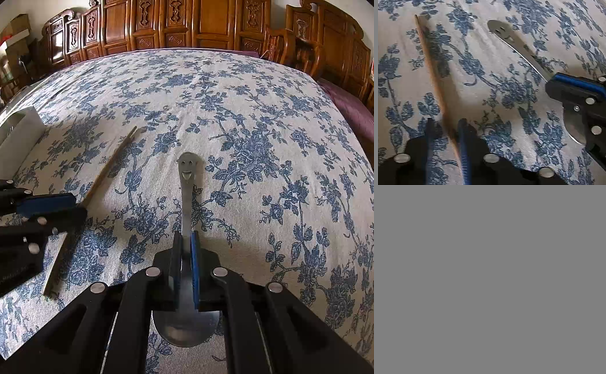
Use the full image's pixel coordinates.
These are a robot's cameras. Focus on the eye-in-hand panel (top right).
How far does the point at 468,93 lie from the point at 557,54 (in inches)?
4.41

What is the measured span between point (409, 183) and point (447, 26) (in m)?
0.146

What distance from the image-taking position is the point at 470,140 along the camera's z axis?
98mm

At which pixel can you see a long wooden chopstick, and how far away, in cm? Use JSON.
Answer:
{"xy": [435, 79], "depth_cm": 13.9}

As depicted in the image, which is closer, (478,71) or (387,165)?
(387,165)

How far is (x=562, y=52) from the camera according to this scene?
0.192 m

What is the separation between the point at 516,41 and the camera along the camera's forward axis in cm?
17.8

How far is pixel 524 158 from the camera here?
0.135 m

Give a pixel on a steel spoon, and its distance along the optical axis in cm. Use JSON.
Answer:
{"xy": [517, 44], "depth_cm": 17.7}

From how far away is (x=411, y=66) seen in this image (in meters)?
0.138

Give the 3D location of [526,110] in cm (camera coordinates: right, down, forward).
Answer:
(3.0, 1.6, 15.1)

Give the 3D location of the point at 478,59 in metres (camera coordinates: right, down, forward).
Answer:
(-0.011, -0.029, 0.158)

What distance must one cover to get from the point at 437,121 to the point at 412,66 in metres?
0.053

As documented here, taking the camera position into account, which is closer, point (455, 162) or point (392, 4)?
point (455, 162)

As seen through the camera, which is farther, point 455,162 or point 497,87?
point 497,87

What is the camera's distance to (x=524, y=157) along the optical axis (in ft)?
0.444

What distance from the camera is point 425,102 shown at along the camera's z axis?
5.14 inches

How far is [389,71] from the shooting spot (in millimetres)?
131

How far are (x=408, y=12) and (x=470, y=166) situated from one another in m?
0.164
